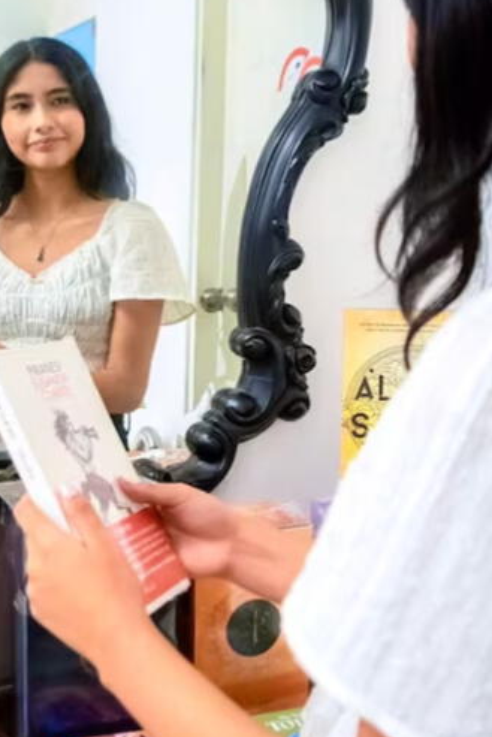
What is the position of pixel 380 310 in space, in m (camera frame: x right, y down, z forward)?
(0.18, -0.08, 1.53)

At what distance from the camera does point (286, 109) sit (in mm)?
1448

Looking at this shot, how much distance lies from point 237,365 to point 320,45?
1.43ft

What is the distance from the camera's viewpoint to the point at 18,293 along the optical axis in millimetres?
1297

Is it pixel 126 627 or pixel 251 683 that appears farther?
pixel 251 683

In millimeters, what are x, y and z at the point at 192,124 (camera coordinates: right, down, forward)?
(-68, -307, 1392)

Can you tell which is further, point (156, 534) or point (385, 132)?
point (385, 132)

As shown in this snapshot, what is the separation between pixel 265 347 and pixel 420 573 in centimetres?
91

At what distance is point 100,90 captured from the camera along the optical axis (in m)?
1.31

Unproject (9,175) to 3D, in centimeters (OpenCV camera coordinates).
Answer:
(-28, -23, 128)

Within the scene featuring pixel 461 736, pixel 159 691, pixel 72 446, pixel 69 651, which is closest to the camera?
pixel 461 736

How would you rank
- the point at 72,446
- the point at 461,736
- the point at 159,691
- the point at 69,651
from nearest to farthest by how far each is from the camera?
the point at 461,736, the point at 159,691, the point at 72,446, the point at 69,651

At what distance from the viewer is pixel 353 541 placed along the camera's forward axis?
584mm

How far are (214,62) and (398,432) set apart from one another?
92 centimetres

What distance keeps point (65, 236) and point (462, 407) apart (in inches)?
33.0

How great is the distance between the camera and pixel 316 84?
4.71 feet

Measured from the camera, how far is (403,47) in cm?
153

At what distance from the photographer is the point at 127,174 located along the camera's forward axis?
1.35 metres

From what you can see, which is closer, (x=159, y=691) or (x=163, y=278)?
(x=159, y=691)

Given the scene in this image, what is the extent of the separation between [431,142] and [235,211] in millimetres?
792

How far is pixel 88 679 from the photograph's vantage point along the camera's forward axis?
1.26 meters

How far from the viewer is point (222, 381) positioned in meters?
1.46

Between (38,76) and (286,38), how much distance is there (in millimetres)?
346
